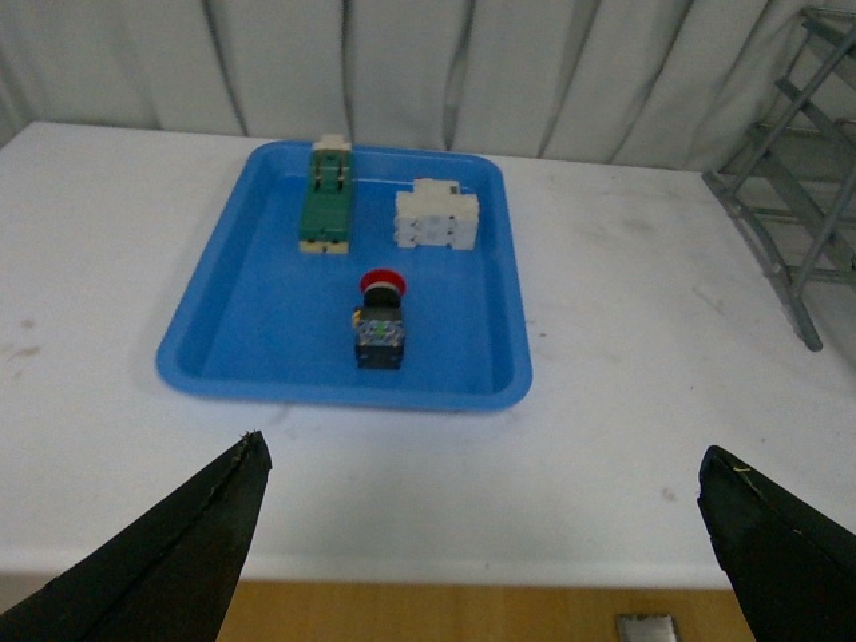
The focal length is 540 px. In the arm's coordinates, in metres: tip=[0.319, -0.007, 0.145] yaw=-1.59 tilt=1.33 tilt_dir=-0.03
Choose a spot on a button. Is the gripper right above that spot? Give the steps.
Button: pixel (381, 323)
Where the gripper would land: below the image
Offset right in the image ~ -0.027 m
Offset up in the image ~ 0.233 m
Image right, in the arm's axes = (cos(yaw), sin(yaw)) = (cos(-1.59), sin(-1.59)) = (-0.019, -1.000)
Image up, in the arm's axes = (-sin(yaw), cos(yaw)) = (1.000, -0.019)
Move = offset right * image right + offset up * image up = -0.027 * (-0.019, -1.000) + 0.233 * (1.000, -0.019) = (0.234, 0.023) m
Target = tip + move = (0.319, -0.007) + (0.234, 0.023) = (0.553, 0.016) m
Length of the move = sqrt(0.234**2 + 0.023**2) = 0.235 m
Lined up (within 0.02 m)? 0.235 >= 0.02, so no
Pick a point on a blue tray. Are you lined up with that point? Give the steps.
Blue tray: pixel (256, 323)
Where the gripper would land: below the image
Offset right in the image ~ -0.131 m
Offset up in the image ~ 0.257 m
Image right, in the arm's axes = (cos(yaw), sin(yaw)) = (cos(-1.59), sin(-1.59)) = (-0.019, -1.000)
Image up, in the arm's axes = (-sin(yaw), cos(yaw)) = (1.000, -0.019)
Move = offset right * image right + offset up * image up = -0.131 * (-0.019, -1.000) + 0.257 * (1.000, -0.019) = (0.259, 0.126) m
Target = tip + move = (0.319, -0.007) + (0.259, 0.126) = (0.578, 0.119) m
Length of the move = sqrt(0.259**2 + 0.126**2) = 0.288 m
Lined up (within 0.02 m)? 0.288 >= 0.02, so no
